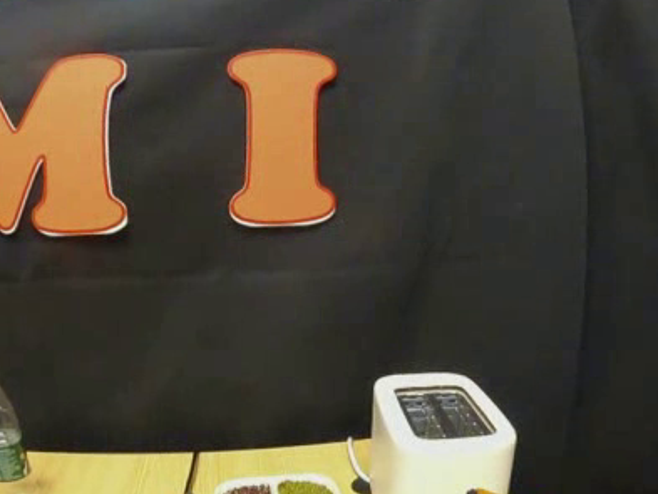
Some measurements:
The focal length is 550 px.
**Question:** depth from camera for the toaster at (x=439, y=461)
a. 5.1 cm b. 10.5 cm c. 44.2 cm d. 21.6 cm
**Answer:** c.

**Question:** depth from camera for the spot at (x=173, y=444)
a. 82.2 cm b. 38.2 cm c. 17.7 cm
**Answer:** a.

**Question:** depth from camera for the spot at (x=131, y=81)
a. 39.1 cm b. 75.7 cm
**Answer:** b.

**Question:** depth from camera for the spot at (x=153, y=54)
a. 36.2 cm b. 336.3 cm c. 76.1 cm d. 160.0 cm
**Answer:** c.

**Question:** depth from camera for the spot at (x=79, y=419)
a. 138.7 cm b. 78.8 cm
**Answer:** b.

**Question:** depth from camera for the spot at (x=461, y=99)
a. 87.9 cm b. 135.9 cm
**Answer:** a.

